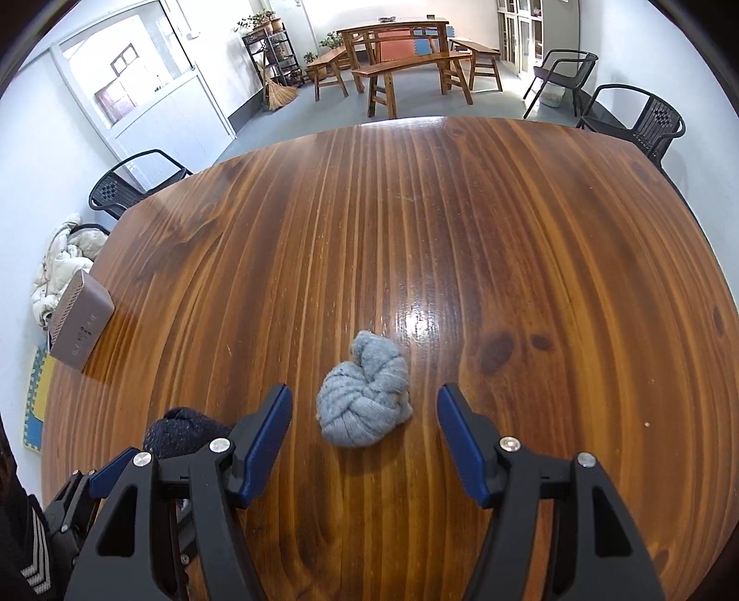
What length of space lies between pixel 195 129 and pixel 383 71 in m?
1.617

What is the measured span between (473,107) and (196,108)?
7.585ft

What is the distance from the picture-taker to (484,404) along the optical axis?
137 millimetres

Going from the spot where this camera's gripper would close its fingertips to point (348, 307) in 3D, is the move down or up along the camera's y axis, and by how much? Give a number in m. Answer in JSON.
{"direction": "up", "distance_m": 0.042}

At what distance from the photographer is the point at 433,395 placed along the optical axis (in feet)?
0.478

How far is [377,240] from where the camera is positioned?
0.205 m

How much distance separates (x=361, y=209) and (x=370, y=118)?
6.773ft

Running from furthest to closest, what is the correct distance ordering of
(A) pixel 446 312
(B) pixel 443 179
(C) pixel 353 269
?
(B) pixel 443 179 → (C) pixel 353 269 → (A) pixel 446 312

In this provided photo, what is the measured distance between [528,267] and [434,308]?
2.97 inches

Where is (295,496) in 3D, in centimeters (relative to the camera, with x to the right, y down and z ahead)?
(-3.8, 10.2, 13.3)

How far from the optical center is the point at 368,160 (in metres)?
0.261

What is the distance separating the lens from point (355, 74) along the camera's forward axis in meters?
1.418

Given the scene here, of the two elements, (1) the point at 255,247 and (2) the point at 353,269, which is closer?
(2) the point at 353,269

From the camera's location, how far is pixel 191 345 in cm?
19.6

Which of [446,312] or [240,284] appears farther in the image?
[240,284]

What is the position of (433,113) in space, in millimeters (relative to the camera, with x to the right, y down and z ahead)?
(524, -1493, 1673)

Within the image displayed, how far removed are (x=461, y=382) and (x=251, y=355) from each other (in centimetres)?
13.4

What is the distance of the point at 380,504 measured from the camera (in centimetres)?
12.4

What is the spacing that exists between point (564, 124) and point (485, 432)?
257.7cm

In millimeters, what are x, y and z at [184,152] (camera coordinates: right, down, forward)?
(-1452, -1326, 1696)

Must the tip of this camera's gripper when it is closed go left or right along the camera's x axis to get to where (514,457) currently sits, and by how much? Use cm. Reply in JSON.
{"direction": "right", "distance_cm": 4.3}

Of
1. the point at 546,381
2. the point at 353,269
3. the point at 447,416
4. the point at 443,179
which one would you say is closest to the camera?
the point at 447,416

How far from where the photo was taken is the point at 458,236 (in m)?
0.192

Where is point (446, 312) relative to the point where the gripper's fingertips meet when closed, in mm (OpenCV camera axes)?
(49, -38, 38)

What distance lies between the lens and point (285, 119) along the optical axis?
2.133 metres

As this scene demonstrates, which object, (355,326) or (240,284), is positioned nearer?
(355,326)

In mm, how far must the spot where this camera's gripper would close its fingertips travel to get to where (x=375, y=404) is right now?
10
